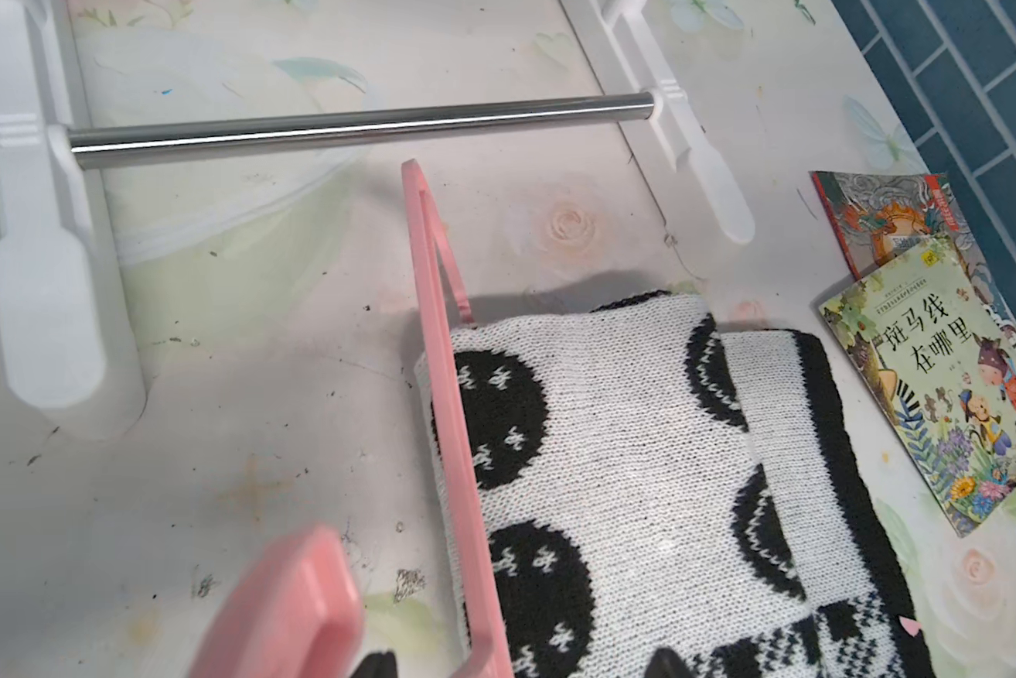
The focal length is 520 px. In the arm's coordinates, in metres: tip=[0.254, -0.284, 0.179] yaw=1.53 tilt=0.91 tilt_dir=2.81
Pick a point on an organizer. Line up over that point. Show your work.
Organizer: at (74, 354)
Where the gripper would land: (395, 618)
Offset right in the picture ≈ -0.134 m
Offset up in the picture ≈ 0.091 m
Picture right, in the arm's axes = (cos(yaw), sin(yaw)) = (cos(1.53), sin(1.53)) = (0.041, 0.999)
Picture up, in the arm's axes = (-sin(yaw), cos(yaw)) = (-0.999, 0.041)
Move = offset right × picture right + offset up × picture up = -0.134 × (0.041, 0.999) + 0.091 × (-0.999, 0.041) = (-0.096, -0.130) m
New position = tip + move = (0.254, -0.284) + (-0.096, -0.130) = (0.158, -0.414) m
Distance to move = √((-0.096)² + (-0.130)²) = 0.162 m
Lined up to begin with (within 0.02 m)? 0.162 ≥ 0.02, so no
